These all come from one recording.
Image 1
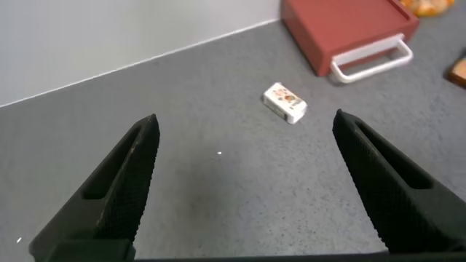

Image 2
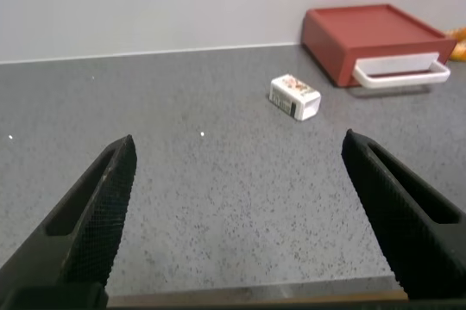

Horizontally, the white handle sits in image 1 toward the right.
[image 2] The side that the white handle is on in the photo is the right.
